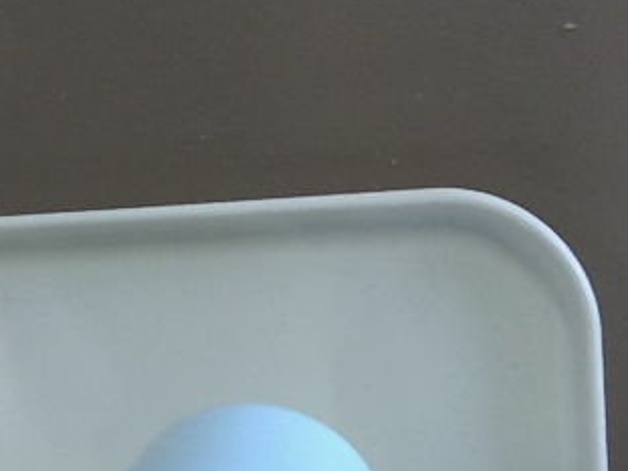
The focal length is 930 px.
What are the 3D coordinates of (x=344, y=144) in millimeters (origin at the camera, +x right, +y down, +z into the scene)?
(7, -22, 226)

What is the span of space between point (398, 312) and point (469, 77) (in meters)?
0.058

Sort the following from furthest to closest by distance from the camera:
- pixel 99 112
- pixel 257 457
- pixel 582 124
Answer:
pixel 99 112
pixel 582 124
pixel 257 457

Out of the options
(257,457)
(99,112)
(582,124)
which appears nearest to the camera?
(257,457)

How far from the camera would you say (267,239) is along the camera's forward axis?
0.762 feet

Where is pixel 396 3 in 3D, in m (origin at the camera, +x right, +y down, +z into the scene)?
(0.019, -0.054, 0.219)

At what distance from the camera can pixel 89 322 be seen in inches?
9.67

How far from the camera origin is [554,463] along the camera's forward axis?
0.224 metres

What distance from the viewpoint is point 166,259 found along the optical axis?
0.783 feet

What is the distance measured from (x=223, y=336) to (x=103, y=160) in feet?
0.178

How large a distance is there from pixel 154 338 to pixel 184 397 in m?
0.017

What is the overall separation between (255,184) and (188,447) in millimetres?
70

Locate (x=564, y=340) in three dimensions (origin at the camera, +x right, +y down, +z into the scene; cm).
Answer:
(5.9, 2.5, 21.8)

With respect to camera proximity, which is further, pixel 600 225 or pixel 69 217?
pixel 69 217

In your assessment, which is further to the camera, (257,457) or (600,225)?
(600,225)

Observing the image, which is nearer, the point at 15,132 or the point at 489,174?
the point at 489,174

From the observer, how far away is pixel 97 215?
23.8cm

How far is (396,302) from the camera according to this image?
0.227 m

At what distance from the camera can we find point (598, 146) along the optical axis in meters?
0.214

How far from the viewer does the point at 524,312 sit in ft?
0.724

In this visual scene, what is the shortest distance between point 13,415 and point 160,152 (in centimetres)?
8.4

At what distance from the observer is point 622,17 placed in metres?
0.209

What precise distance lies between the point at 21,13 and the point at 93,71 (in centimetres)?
2.4
